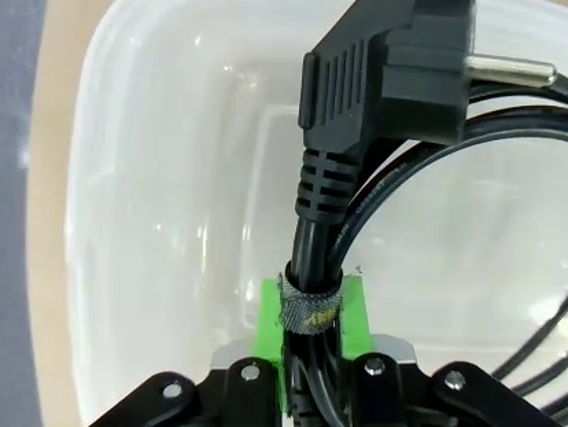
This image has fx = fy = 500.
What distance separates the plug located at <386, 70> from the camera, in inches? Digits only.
4.2
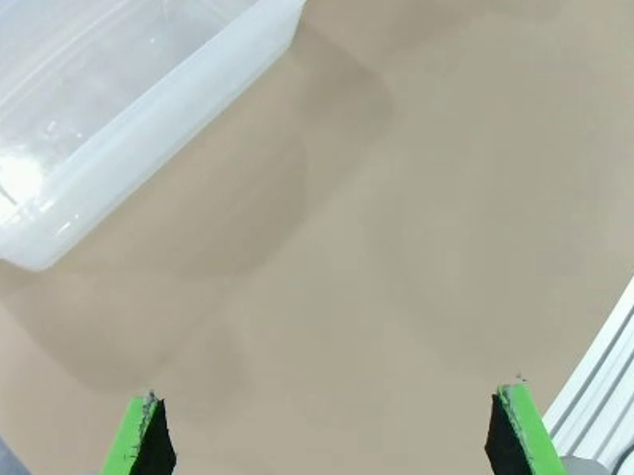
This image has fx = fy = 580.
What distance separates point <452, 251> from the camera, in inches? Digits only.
17.1
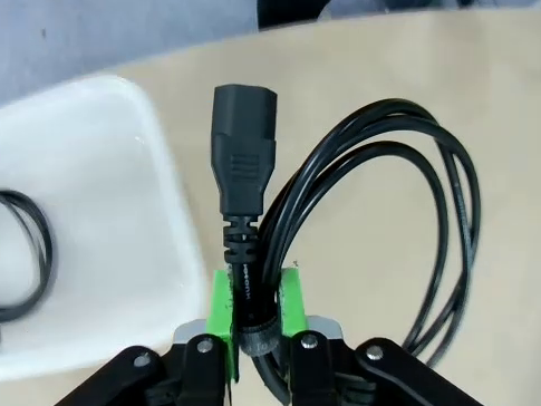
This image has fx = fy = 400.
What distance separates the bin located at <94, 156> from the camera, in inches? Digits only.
15.0
